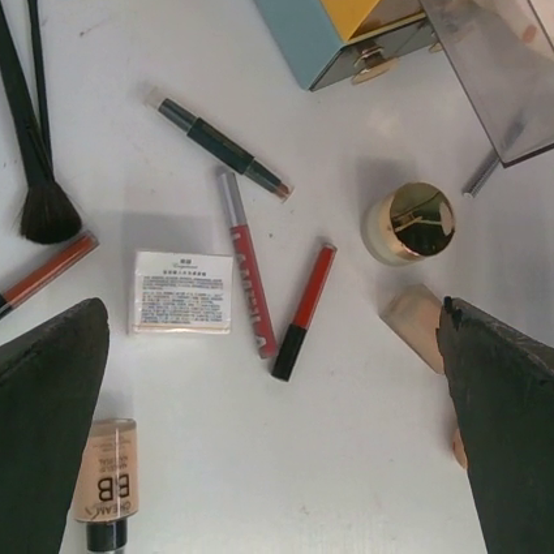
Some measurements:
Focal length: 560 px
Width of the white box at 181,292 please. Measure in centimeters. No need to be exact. 6 centimeters
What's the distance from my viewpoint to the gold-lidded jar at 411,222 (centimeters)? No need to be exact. It's 40 centimeters away.
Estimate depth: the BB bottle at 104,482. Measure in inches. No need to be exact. Around 12 inches.
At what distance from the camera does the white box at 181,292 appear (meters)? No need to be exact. About 0.33 meters.
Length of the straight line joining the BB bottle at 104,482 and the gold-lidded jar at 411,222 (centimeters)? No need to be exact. It's about 26 centimeters.
